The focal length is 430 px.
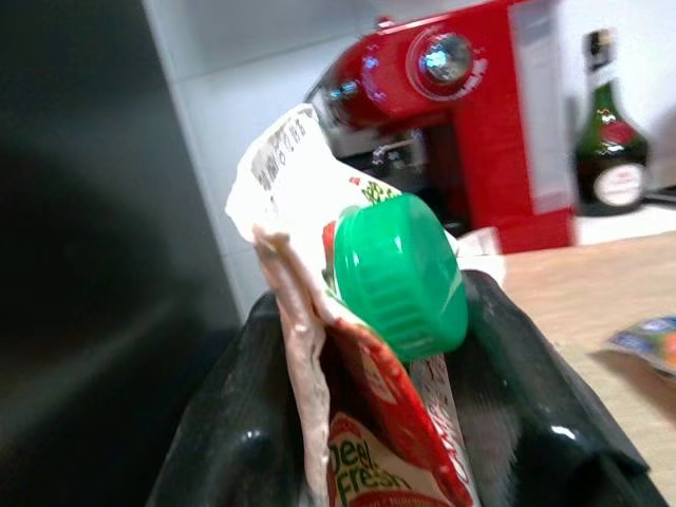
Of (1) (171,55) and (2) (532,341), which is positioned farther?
(1) (171,55)

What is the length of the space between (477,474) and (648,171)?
627 millimetres

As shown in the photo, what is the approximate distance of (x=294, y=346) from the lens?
6.1 centimetres

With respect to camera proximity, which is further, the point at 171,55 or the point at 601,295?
the point at 171,55

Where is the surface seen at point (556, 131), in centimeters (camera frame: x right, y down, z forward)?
(22.4, -12.7, 44.6)

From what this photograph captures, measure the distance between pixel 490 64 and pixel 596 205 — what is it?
10.61 inches

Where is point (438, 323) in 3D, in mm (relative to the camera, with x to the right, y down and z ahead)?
(14, 10, 62)

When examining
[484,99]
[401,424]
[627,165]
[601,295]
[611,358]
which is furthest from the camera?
[627,165]

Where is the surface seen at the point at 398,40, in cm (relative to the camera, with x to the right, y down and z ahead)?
(5.6, -21.0, 42.3)

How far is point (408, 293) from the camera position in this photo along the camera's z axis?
6.2 centimetres

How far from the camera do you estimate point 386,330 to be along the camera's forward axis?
0.207 feet

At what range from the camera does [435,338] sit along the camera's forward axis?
6.3cm

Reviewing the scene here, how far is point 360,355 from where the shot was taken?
0.060 m

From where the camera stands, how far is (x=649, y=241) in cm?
44.2

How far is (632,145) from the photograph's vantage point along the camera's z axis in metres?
0.540

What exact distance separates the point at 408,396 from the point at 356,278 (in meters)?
0.018

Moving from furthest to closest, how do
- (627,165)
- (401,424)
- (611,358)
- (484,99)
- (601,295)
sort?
1. (627,165)
2. (484,99)
3. (601,295)
4. (611,358)
5. (401,424)

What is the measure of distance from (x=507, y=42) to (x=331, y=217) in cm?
43.2

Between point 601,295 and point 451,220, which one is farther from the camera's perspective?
point 451,220

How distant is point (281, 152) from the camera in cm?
7.6

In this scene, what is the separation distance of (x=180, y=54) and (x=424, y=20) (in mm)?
370

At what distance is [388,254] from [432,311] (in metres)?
0.010

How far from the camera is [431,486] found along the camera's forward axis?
66mm
